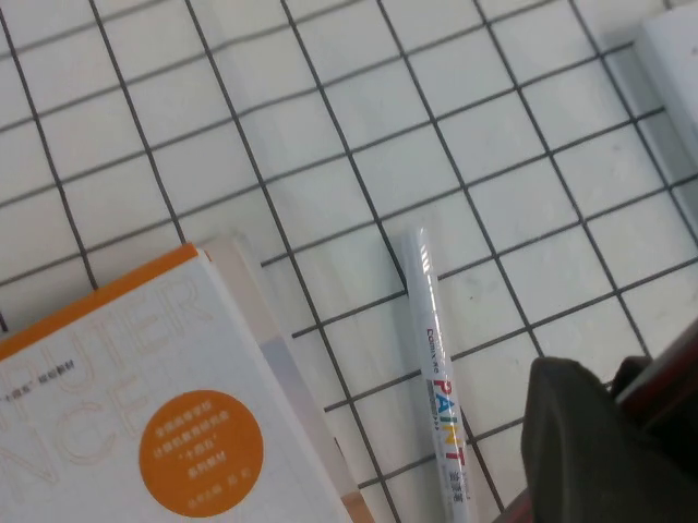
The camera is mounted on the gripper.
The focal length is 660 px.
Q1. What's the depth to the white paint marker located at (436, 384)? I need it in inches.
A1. 12.0 inches.

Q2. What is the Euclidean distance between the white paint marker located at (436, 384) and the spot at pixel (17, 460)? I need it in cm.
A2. They're about 18.1 centimetres apart.

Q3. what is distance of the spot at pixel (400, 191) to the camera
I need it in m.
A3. Looks like 0.337 metres.

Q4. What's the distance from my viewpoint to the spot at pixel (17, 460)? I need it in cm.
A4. The camera is 27.2 centimetres from the spot at pixel (17, 460).

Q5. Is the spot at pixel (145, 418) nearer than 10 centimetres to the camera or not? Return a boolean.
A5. false

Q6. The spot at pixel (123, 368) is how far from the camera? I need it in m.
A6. The depth is 0.278 metres.

